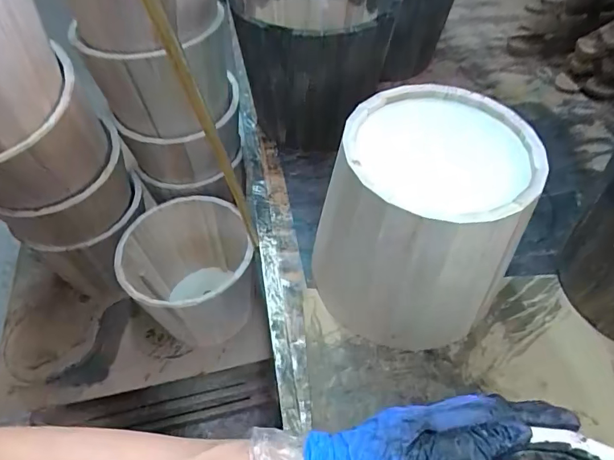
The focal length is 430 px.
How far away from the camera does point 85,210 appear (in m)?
0.719

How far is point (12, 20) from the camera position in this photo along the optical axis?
0.465 meters

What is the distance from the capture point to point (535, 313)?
506 millimetres

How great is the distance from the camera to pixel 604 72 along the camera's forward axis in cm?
67.0

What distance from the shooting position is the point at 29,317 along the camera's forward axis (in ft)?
2.934

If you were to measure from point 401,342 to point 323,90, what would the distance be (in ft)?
1.192

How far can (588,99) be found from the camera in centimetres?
70.9

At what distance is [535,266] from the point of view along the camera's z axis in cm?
55.2

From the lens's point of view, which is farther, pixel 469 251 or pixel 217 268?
pixel 217 268

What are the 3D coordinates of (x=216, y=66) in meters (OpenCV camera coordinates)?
(-0.163, -0.294, 0.782)

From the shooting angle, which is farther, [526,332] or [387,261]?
[526,332]

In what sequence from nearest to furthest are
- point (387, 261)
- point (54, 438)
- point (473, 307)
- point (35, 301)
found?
point (54, 438), point (387, 261), point (473, 307), point (35, 301)

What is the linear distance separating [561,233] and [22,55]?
0.693 m

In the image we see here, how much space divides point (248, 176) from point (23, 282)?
1.995 ft

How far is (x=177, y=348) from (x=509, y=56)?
2.618ft

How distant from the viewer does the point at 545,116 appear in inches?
26.52

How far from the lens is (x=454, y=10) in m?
0.863

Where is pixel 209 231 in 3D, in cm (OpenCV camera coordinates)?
(-19.0, 0.3, 84.5)

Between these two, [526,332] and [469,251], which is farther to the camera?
[526,332]

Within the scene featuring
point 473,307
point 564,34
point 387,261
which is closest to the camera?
point 387,261

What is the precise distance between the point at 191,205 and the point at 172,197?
4.8 cm

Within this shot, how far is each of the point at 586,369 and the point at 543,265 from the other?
0.134 meters

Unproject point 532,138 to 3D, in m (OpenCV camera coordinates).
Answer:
(0.202, -0.082, 0.389)
